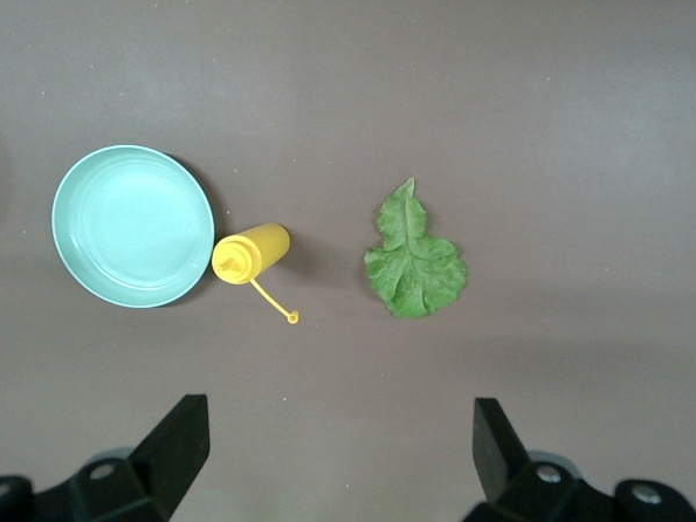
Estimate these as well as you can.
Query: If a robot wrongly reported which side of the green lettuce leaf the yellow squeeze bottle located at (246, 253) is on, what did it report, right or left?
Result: Right
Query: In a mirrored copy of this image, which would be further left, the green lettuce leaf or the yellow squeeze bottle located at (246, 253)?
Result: The green lettuce leaf
